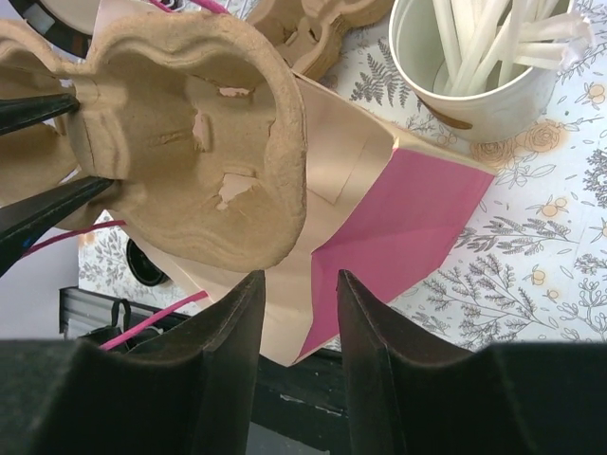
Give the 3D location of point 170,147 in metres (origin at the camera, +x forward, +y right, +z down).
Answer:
(0.185, -0.066, -0.042)

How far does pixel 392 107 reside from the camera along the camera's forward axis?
40.5 cm

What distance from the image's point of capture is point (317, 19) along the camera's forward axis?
370mm

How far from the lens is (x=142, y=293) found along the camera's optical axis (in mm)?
636

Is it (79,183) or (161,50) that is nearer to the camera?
(161,50)

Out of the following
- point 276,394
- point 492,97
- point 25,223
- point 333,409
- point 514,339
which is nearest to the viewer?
point 25,223

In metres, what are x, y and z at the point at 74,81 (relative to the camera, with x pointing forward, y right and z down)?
(0.163, -0.101, -0.067)

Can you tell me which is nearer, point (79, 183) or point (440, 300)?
point (79, 183)

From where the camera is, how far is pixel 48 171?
231 millimetres

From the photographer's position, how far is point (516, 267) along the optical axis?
35.0 cm

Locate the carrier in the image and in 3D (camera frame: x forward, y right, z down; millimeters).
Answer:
(181, 124), at (186, -61, -54)

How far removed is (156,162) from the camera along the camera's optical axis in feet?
0.601

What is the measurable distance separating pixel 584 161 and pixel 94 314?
794 millimetres

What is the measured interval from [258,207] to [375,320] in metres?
0.101

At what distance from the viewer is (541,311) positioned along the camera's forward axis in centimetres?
34.1

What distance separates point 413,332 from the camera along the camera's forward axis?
3.38 inches

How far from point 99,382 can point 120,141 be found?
0.156m

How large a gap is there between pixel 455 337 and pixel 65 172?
0.371m
